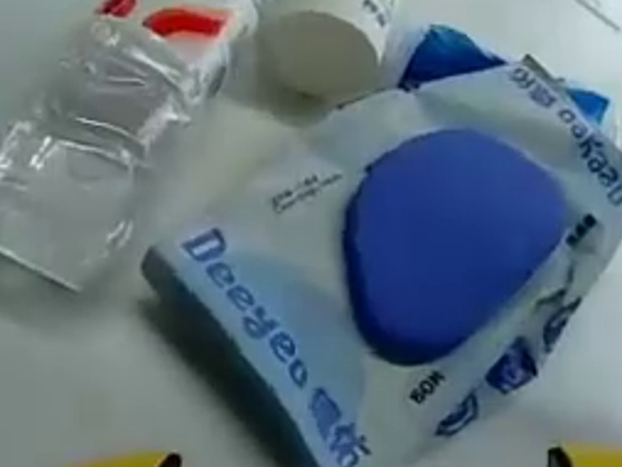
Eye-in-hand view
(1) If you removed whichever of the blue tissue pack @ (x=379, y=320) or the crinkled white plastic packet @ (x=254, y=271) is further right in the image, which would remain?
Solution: the crinkled white plastic packet
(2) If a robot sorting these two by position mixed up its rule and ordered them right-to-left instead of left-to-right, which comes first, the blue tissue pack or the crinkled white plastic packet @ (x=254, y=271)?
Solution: the blue tissue pack
